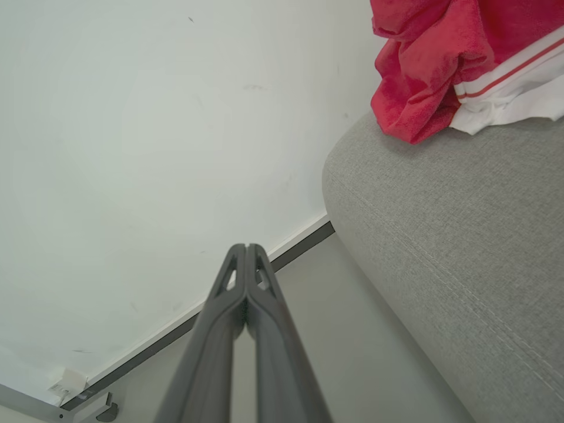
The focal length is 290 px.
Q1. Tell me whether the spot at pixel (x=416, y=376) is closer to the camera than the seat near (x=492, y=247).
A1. No

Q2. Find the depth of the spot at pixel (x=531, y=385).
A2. 16.4 cm

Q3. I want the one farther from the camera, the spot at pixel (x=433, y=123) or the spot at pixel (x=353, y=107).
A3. The spot at pixel (x=353, y=107)

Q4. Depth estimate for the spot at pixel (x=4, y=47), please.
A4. 46.8 cm

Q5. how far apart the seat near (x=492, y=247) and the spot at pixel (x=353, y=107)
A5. 52.8 cm

